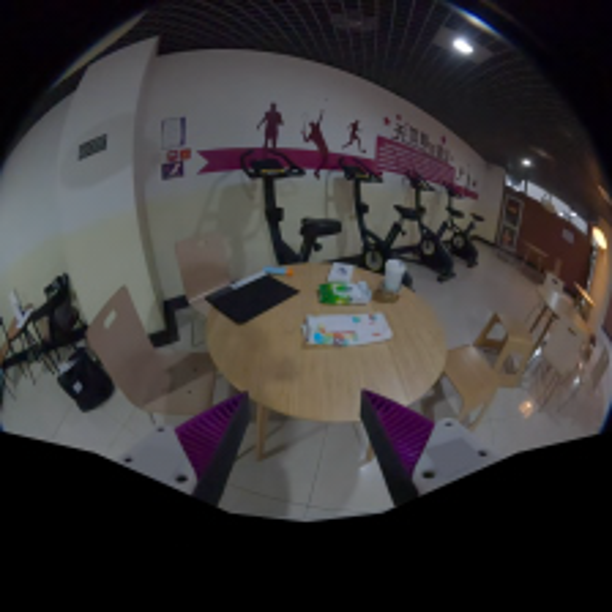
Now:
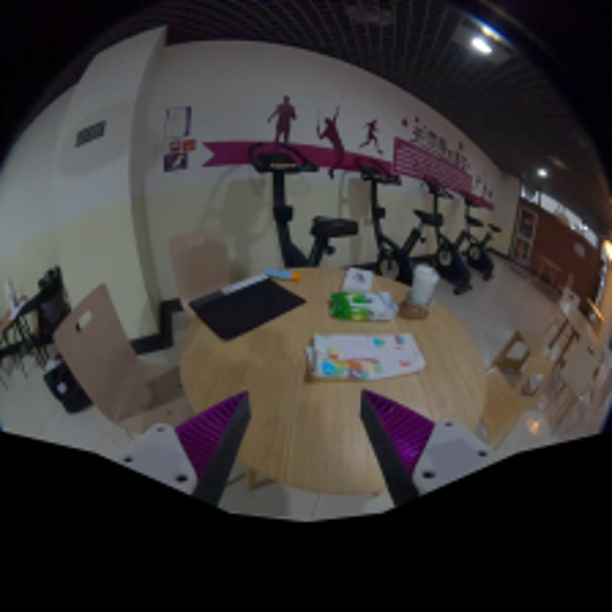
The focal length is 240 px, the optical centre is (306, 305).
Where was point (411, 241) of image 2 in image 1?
[391, 235]
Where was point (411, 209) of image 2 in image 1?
[392, 204]
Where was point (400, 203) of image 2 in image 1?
[382, 199]
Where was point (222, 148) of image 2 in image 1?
[215, 156]
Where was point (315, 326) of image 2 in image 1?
[307, 310]
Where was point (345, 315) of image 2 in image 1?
[330, 301]
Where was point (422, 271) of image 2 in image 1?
[391, 264]
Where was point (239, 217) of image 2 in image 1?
[233, 218]
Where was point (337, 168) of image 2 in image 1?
[322, 168]
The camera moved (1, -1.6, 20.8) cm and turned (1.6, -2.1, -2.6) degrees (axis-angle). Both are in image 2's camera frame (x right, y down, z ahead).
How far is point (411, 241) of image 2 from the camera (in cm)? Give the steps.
In image 1: (391, 235)
Lens distortion: too large to triangulate
Depth by eye ≈ 205.7 cm
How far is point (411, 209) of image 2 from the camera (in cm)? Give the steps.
In image 1: (392, 204)
Lens distortion: too large to triangulate
Depth by eye ≈ 298.0 cm
